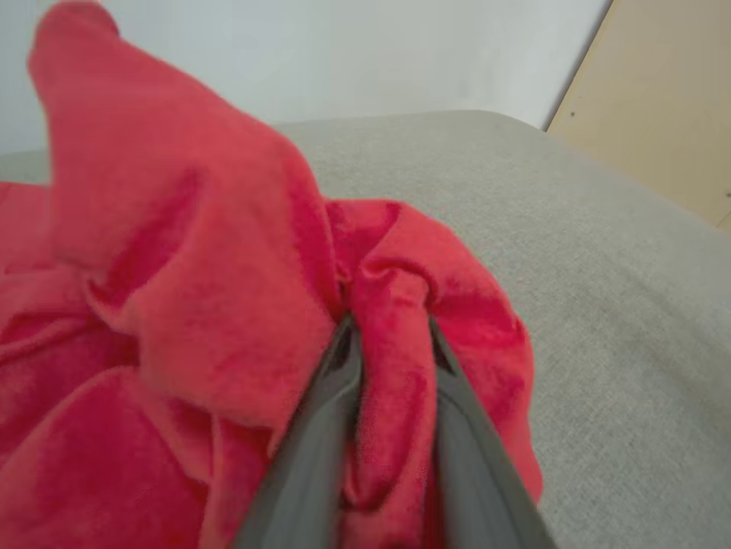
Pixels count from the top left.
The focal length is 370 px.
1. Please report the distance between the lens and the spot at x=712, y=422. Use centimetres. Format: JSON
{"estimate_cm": 18.1}
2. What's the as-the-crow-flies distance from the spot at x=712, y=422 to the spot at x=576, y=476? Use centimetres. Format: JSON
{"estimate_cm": 10.4}
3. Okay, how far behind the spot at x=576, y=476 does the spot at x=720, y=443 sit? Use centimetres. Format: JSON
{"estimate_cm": 2.9}
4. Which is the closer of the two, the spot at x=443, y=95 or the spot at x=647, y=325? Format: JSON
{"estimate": "spot at x=647, y=325"}
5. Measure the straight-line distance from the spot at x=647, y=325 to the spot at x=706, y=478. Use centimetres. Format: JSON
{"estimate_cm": 9.8}
